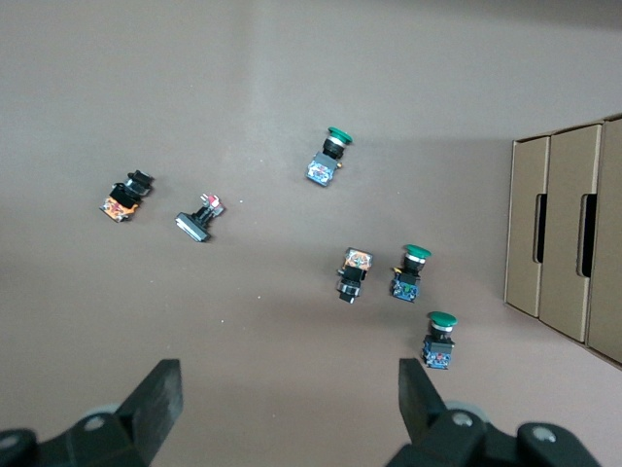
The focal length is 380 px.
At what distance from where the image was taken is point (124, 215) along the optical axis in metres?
0.527

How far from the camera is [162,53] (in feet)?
1.728

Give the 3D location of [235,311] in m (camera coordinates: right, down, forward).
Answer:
(-0.117, 0.115, 0.564)

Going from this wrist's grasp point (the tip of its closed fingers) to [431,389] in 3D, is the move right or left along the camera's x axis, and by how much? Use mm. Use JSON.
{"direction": "right", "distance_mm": 50}

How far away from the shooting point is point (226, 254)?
1.821ft

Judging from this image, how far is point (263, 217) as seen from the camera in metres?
0.550

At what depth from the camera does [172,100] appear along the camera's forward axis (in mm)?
533

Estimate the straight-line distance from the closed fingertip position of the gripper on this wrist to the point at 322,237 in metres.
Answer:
0.394

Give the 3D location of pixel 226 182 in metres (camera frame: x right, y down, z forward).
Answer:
(-0.126, -0.076, 0.545)

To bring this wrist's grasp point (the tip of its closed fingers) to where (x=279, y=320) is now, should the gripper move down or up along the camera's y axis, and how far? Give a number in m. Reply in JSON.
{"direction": "down", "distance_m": 0.069}

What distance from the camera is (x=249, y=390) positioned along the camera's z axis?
1.891ft

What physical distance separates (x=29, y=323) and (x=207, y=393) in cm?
28.9

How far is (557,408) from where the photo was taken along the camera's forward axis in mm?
581

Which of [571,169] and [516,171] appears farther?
[516,171]

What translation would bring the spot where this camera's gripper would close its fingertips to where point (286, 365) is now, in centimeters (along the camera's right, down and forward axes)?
(-3.1, 13.9, 40.9)

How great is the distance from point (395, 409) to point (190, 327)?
33.8 centimetres

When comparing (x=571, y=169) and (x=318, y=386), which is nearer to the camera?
(x=571, y=169)

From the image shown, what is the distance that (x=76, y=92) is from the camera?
1.741 feet

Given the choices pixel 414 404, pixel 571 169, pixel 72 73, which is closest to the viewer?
pixel 414 404

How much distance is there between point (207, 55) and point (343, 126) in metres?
0.216

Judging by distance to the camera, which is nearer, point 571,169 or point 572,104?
point 571,169

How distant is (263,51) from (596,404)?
2.405ft

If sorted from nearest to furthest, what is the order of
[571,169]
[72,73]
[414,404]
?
[414,404], [571,169], [72,73]

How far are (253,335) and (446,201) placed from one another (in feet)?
1.145

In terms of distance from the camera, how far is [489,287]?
56.2 centimetres

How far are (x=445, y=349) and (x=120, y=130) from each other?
564 millimetres

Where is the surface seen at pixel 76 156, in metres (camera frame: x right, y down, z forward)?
(-0.344, -0.114, 0.539)
